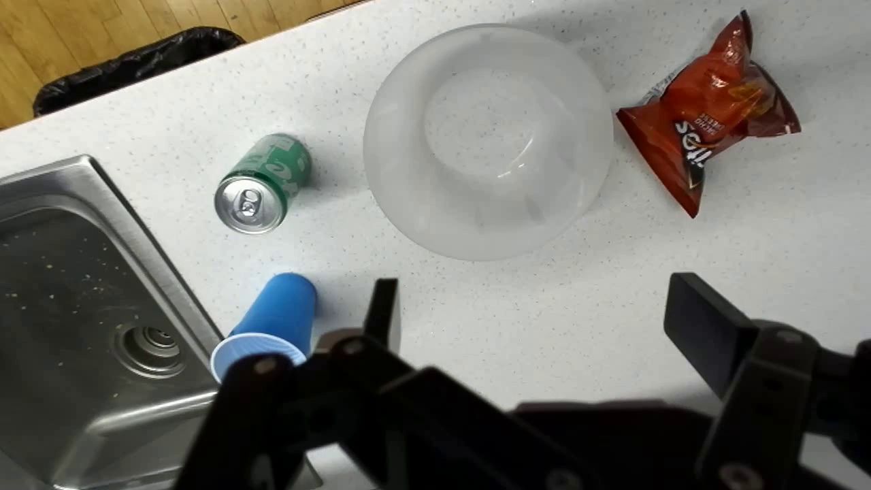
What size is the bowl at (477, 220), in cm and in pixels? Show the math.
True size ≈ 20.3 cm
Edges: (451, 257), (524, 30)
Size in the image = √((524 - 451)² + (257 - 30)²) = 238 px
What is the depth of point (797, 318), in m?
0.61
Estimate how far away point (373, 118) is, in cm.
38.9
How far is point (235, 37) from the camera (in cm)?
80.5
